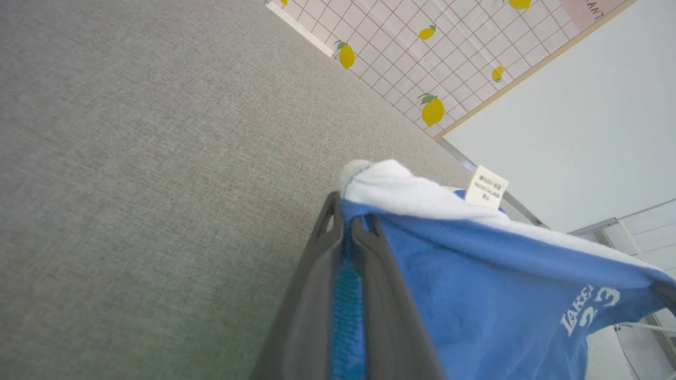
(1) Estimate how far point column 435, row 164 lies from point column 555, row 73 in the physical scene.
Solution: Approximately 88.1 cm
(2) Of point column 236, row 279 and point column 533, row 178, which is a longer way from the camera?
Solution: Point column 533, row 178
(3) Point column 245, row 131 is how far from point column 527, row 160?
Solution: Approximately 131.4 cm
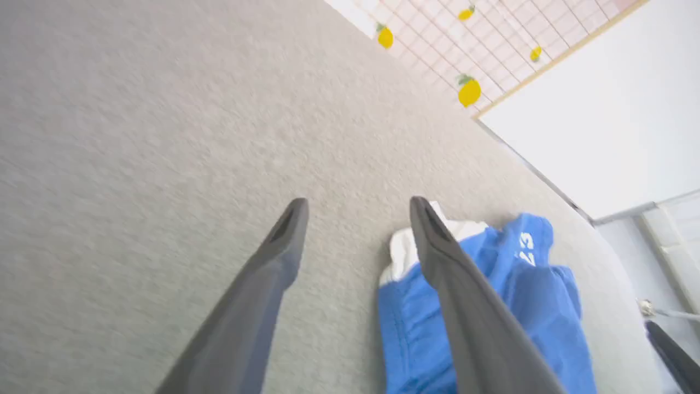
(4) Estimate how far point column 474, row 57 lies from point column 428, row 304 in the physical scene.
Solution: Approximately 84.3 cm
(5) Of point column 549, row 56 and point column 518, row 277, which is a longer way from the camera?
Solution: Point column 549, row 56
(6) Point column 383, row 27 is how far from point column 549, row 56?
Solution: Approximately 48.7 cm
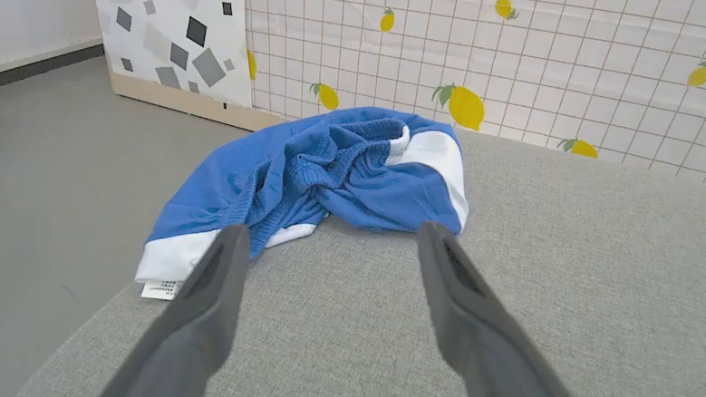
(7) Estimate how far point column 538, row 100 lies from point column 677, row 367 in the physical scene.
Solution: Approximately 77.0 cm
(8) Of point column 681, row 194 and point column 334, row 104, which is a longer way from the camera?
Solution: Point column 334, row 104
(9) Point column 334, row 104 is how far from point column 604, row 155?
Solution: Approximately 60.0 cm
